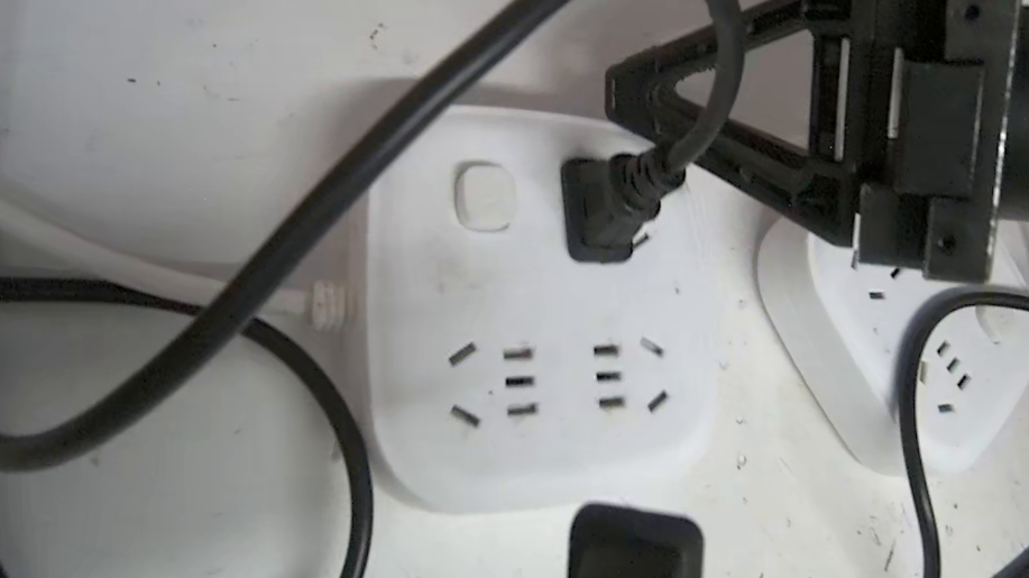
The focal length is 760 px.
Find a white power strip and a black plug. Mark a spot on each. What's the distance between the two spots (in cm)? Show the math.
White power strip: at (535, 367), depth: about 18.9 cm
Black plug: at (611, 190), depth: about 19.5 cm
Difference across the image: about 4.6 cm
Depth difference = 19.5 - 18.9 = 0.6 cm
Distance = sqrt(difference across the image^2 + depth difference^2) = sqrt(4.6^2 + 0.6^2) = 4.6 cm
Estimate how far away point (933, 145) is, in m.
0.164
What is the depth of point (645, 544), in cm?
9.9
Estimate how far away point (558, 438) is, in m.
0.187
